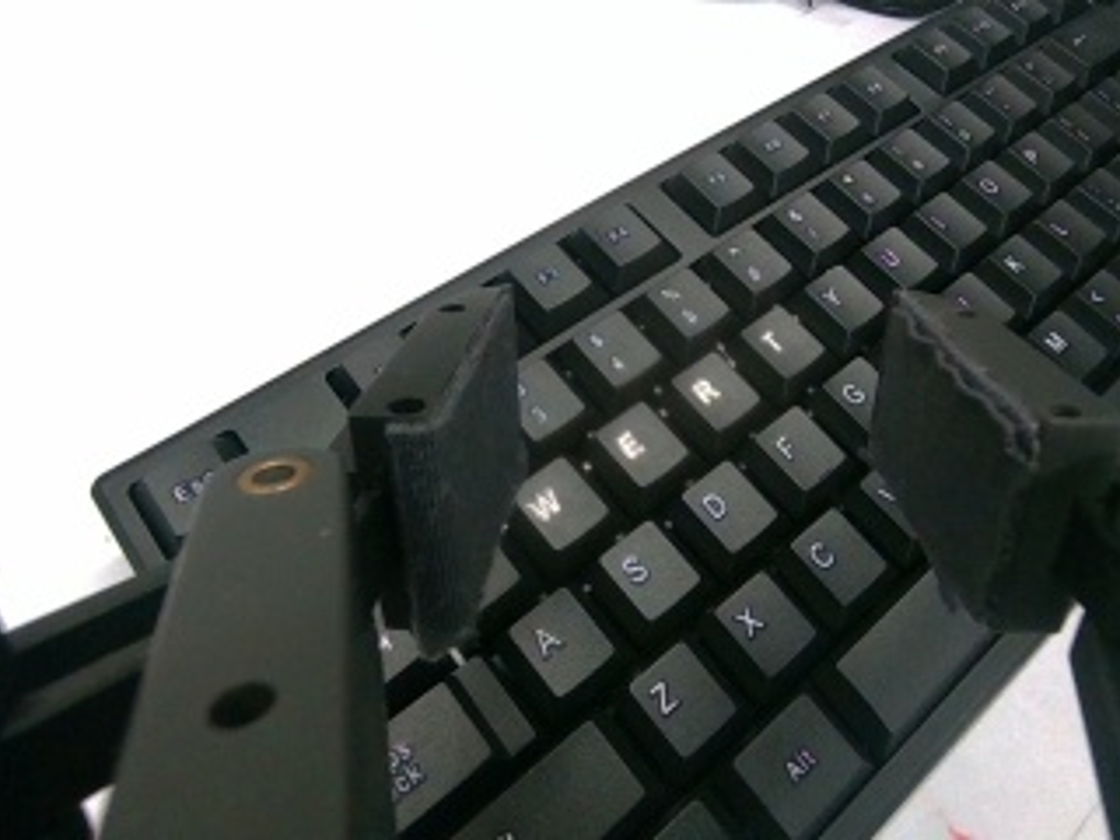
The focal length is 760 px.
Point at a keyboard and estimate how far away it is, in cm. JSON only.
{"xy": [1072, 166], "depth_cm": 19.0}
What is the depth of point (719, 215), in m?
0.170
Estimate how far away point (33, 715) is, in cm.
6.2
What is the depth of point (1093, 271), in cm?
18.0
